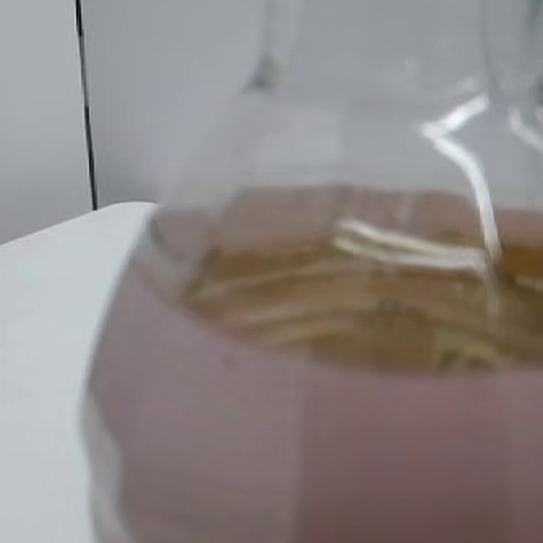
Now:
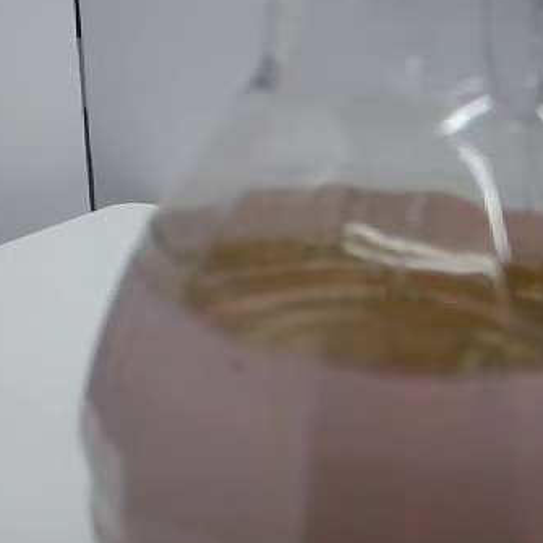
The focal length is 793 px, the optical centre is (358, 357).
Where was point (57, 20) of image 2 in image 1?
[57, 19]
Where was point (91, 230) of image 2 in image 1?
[91, 229]
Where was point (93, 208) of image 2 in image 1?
[94, 206]
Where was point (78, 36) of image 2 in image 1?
[79, 34]
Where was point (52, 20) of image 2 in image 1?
[52, 19]
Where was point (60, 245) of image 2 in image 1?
[60, 244]
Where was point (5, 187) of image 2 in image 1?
[5, 186]
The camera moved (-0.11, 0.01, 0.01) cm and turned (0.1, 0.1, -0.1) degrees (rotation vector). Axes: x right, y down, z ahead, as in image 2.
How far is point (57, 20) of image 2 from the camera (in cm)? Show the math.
In image 1: (57, 19)
Lens distortion: small
With the camera's turn undone = (57, 19) rotated by (-0.1, -0.1, 0.1) degrees = (56, 20)
Disparity in x = 56 − 57 = -1 px, too small to triangulate
Depth by eye ≈ 56.2 cm
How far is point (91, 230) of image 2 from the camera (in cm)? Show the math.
In image 1: (91, 229)
Lens distortion: small
With the camera's turn undone = (91, 229) rotated by (-0.1, -0.1, 0.1) degrees = (90, 230)
Disparity in x = 90 − 91 = -1 px, too small to triangulate
Depth by eye ≈ 55.0 cm
